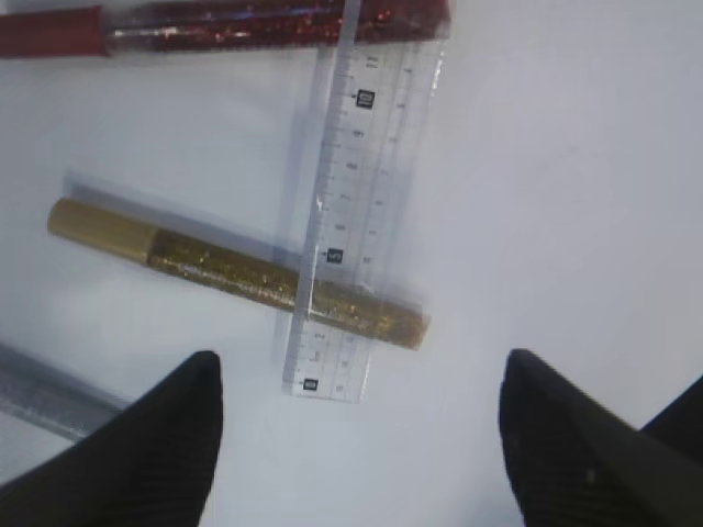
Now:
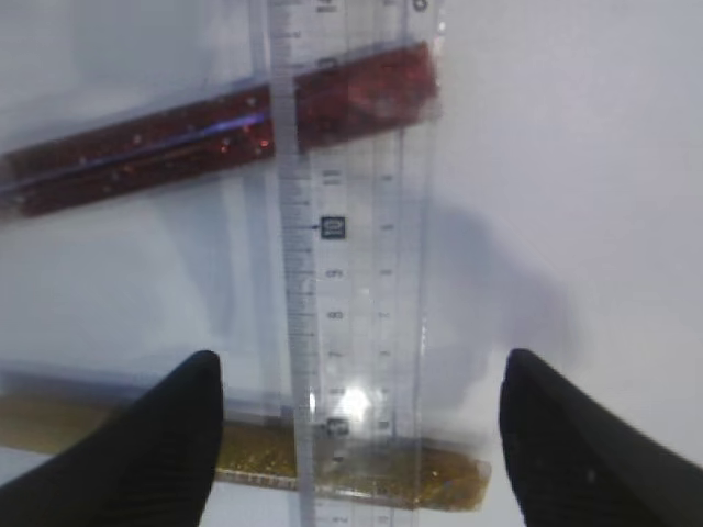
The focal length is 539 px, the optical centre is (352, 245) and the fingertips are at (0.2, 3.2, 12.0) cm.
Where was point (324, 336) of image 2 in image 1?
[341, 181]
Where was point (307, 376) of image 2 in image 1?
[322, 210]
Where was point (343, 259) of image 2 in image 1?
[366, 124]
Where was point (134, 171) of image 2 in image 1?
[241, 31]
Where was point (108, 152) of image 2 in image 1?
[226, 12]
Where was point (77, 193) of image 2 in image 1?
[197, 38]
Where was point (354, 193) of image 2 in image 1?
[384, 77]
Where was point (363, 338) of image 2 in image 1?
[366, 188]
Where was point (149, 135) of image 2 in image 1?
[258, 7]
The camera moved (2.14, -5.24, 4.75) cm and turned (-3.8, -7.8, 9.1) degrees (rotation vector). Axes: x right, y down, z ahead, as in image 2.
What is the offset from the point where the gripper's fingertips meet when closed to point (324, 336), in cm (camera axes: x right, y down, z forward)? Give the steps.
In image 1: (341, 181)
Lens distortion: small
Corrected for the turn = (341, 181) rotated by (3.8, 7.8, -9.1) degrees = (402, 141)
Shift in y = 141 - 336 = -195 px
Pixels from centre = 141 - 245 = -104 px
Depth = (focal length * move down - pixels from centre * move ahead) / shift = (539 * (-5.24) - (-104) * 4.75) / (-195) = (-2824.36 - (-494)) / (-195) = -2330.36 / (-195) = 12.0 cm
Right of the camera = (x - centre x) * depth / focal length = (324 - 352) * 12.0 / 539 = -0.6 cm
Down from the camera = (y - centre y) * depth / focal length = (336 - 245) * 12.0 / 539 = 2.0 cm
From the fingertips = (right, down, depth) - fingertips = (-0.6, 2.0, 12.0) - (0.2, 3.2, 12.0) = (-0.8, -1.2, 0.0) cm
If I closed now, would that point be between the fingertips? maybe
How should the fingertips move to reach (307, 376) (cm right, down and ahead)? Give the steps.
In image 1: (322, 210)
Lens distortion: small
Corrected for the turn = (322, 210) rotated by (3.8, 7.8, -9.1) degrees = (387, 173)
Shift in y = 173 - 376 = -203 px
Pixels from centre = 173 - 245 = -72 px
Depth = (focal length * move down - pixels from centre * move ahead) / shift = (539 * (-5.24) - (-72) * 4.75) / (-203) = (-2824.36 - (-342)) / (-203) = -2482.36 / (-203) = 12.2 cm
Right of the camera = (x - centre x) * depth / focal length = (307 - 352) * 12.2 / 539 = -1.0 cm
Down from the camera = (y - centre y) * depth / focal length = (376 - 245) * 12.2 / 539 = 3.0 cm
From the fingertips = (right, down, depth) - fingertips = (-1.0, 3.0, 12.2) - (0.2, 3.2, 12.0) = (-1.2, -0.2, 0.2) cm
If I closed now, would that point be between the fingertips? yes
